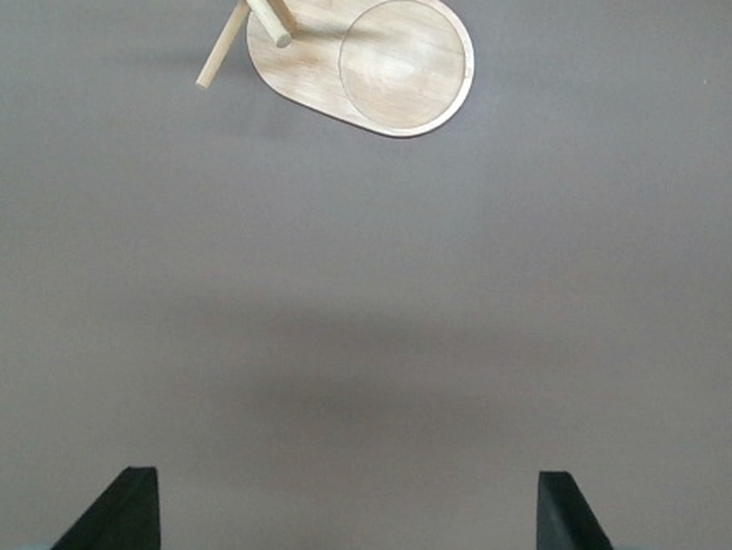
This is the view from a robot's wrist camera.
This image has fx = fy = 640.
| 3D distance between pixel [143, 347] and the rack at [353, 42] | 366 mm |
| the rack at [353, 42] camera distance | 596 mm |
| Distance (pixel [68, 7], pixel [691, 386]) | 717 mm |
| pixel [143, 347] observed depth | 658 mm |
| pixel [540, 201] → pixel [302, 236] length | 236 mm |
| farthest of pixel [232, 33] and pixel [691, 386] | pixel [691, 386] |
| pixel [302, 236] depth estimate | 633 mm |
